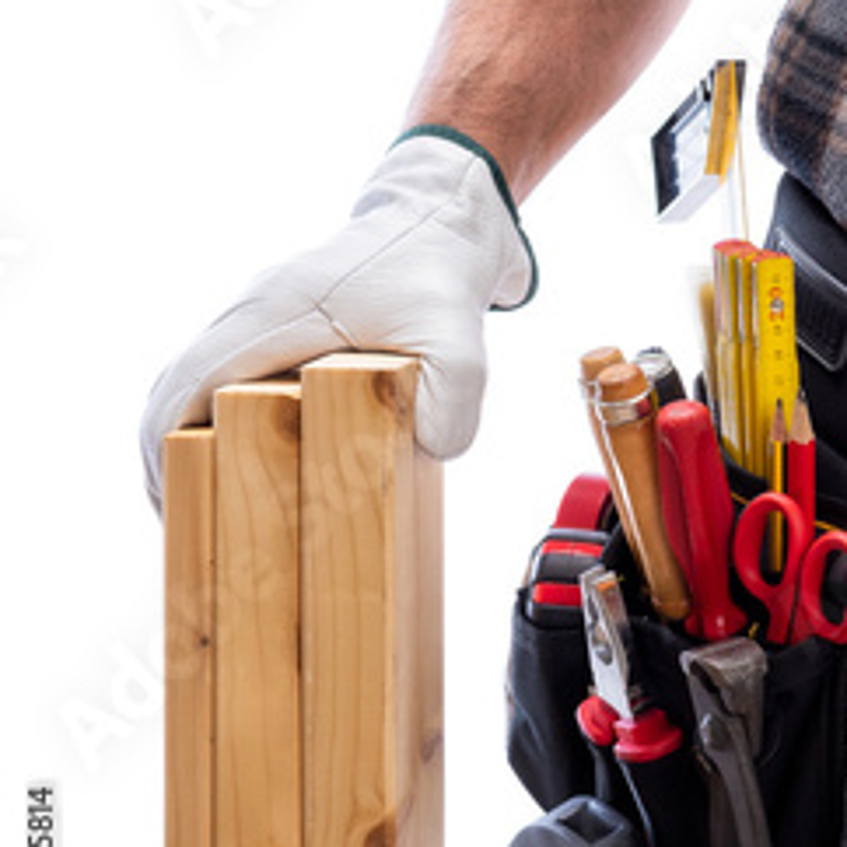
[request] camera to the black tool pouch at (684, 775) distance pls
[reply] The black tool pouch at (684, 775) is at a depth of 115.9 centimeters.
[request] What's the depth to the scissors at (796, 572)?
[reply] Relative to the camera, the scissors at (796, 572) sits at a depth of 112.6 centimeters.
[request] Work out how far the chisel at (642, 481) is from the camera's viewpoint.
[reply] Along the camera's viewing axis, the chisel at (642, 481) is 112.2 centimeters out.
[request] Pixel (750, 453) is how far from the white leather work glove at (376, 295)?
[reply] The vector from the white leather work glove at (376, 295) to pixel (750, 453) has a length of 19.8 centimeters.
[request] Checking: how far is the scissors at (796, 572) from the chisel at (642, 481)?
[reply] The distance of the scissors at (796, 572) from the chisel at (642, 481) is about 8.2 centimeters.
